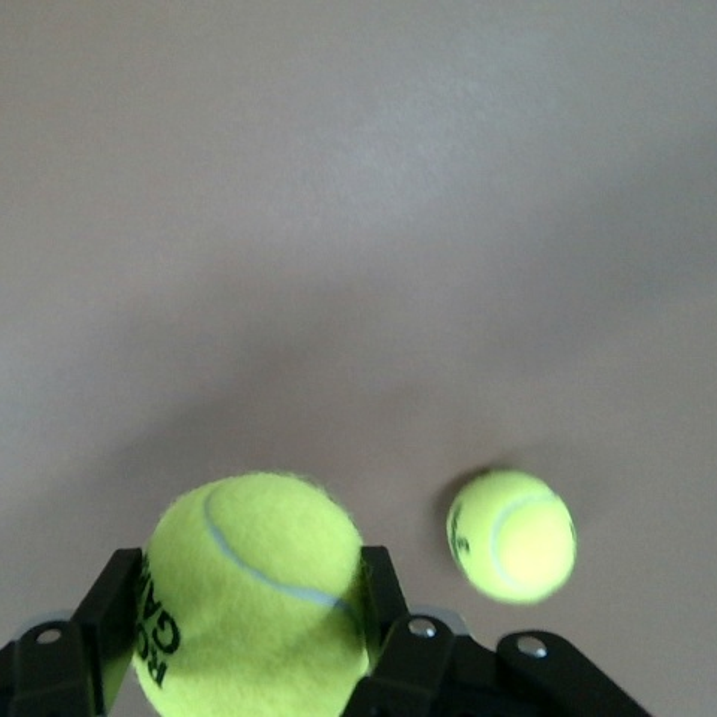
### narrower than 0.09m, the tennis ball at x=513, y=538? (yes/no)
yes

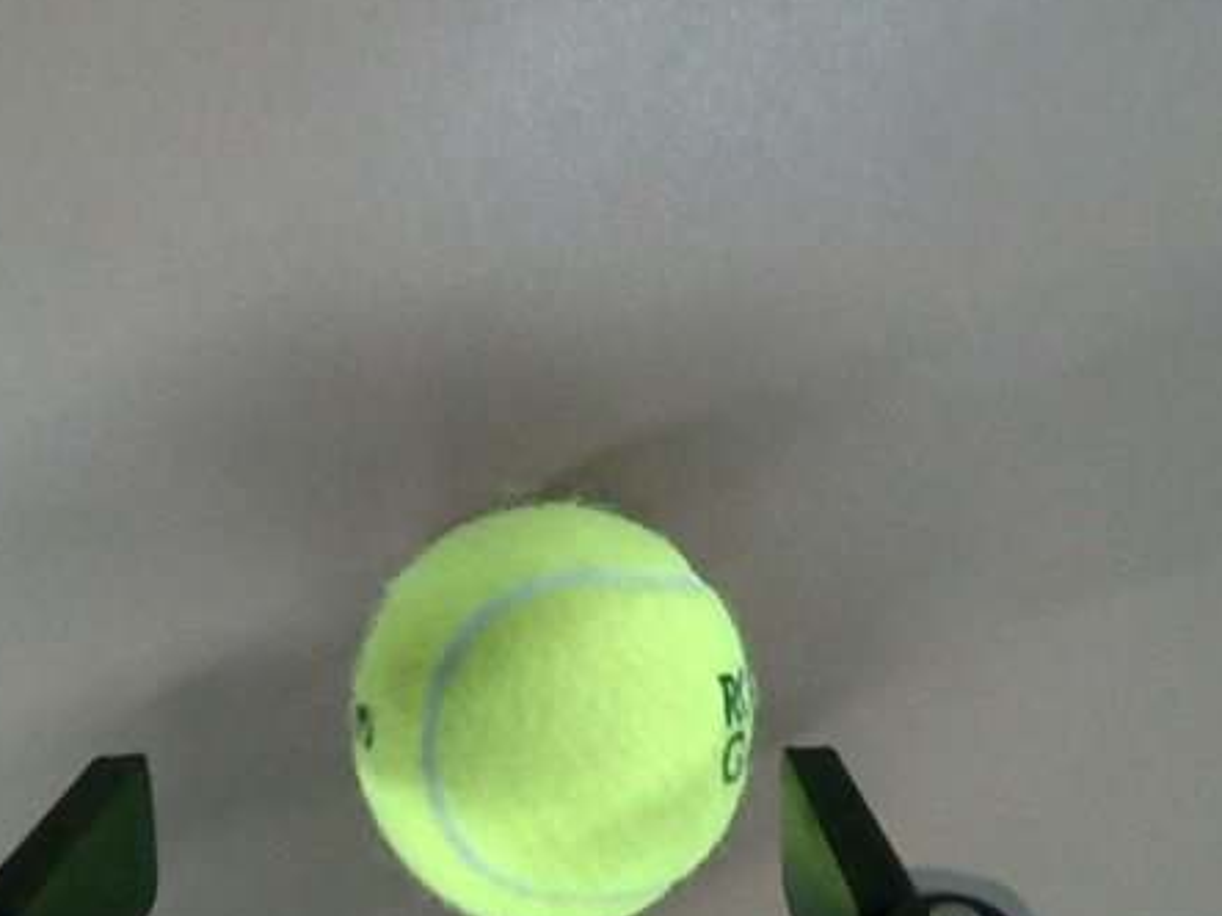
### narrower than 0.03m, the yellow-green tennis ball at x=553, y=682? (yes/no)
no

